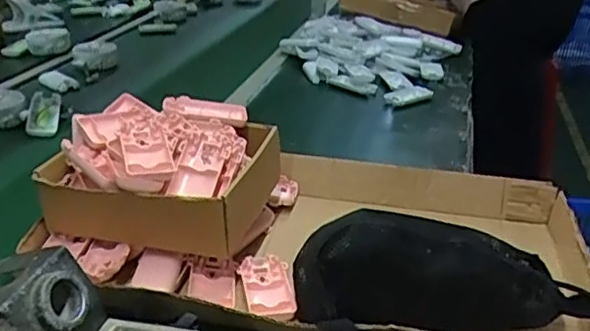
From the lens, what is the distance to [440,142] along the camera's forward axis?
3.288 feet

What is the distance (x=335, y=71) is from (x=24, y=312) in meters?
1.01

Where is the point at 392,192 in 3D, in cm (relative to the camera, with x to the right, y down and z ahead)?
(12.6, 3.5, 78.3)

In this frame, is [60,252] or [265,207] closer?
[60,252]

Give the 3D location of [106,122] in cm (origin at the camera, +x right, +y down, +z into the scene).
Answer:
(-21.1, -4.8, 68.1)

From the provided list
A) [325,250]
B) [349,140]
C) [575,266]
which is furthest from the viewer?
[349,140]

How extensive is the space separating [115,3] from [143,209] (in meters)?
1.46

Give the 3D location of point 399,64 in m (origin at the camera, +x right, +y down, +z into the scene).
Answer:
(0.234, -0.227, 1.363)

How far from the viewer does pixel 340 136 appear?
1.14m

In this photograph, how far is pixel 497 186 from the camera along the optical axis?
744mm

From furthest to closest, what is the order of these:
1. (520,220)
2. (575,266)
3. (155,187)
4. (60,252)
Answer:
1. (520,220)
2. (575,266)
3. (155,187)
4. (60,252)

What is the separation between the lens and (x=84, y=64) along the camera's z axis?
4.192 ft

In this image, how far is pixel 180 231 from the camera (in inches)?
23.64

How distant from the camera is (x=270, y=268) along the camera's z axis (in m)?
0.65

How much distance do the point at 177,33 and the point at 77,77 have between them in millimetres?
551

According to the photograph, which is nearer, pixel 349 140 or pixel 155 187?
pixel 155 187

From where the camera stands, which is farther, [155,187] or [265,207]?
[265,207]

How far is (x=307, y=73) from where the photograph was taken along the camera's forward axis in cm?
132.2

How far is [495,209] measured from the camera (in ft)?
2.48

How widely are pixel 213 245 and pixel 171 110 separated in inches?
7.17

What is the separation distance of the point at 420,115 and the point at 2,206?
720 mm

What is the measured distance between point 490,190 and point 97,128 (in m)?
0.47

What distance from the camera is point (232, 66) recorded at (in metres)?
1.47
